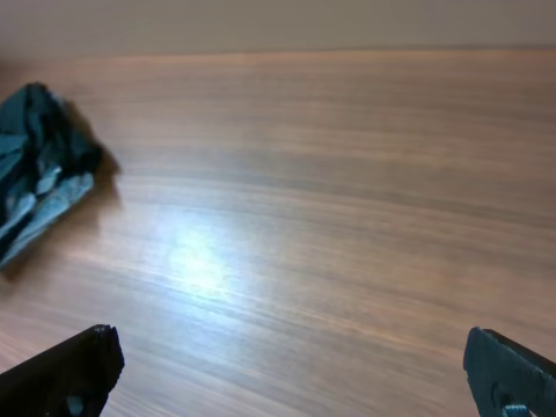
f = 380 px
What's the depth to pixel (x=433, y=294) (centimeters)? Approximately 36.2 centimeters.
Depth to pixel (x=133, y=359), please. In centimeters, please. Approximately 44.0 centimeters.
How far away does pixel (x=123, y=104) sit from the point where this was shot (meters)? Approximately 0.642 meters.
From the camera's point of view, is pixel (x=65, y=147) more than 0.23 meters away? Yes.
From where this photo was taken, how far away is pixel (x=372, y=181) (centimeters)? Approximately 43.4 centimeters.
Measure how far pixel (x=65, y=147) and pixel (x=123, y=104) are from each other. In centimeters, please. Approximately 13.9 centimeters.
